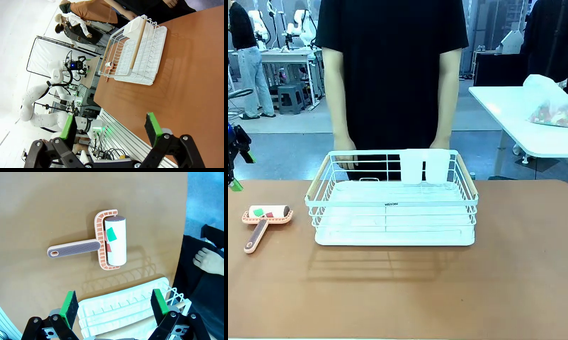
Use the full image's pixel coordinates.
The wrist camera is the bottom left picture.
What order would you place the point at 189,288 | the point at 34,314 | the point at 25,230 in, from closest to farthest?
the point at 25,230, the point at 34,314, the point at 189,288

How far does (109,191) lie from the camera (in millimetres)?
258

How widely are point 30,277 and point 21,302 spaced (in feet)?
0.30

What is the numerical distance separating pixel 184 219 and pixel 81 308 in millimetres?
398

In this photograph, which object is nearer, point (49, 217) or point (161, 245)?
point (49, 217)

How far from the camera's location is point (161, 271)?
41.2 cm

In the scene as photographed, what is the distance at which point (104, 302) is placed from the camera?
36.6 cm

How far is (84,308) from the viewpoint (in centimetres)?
35.0

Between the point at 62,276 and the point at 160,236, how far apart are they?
0.28m

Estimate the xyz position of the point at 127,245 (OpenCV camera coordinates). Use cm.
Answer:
(3.8, -2.5, 32.8)

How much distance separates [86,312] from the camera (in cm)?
35.9

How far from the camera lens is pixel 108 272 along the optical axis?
0.34 meters

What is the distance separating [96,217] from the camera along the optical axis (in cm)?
25.8

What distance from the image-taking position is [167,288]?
0.44 metres

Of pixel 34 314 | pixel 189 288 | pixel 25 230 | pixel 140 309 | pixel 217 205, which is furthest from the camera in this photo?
pixel 217 205

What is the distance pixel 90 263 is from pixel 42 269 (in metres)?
0.12

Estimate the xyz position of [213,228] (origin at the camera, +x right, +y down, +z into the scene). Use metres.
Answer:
(1.345, -0.370, 1.389)

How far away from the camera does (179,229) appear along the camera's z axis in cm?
36.5

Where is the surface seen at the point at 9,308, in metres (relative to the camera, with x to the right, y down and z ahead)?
(-0.296, 0.151, 0.288)

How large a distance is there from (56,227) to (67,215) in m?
0.03

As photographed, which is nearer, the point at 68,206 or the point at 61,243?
the point at 68,206

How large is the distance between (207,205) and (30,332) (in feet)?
6.68

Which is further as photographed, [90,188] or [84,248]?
[84,248]
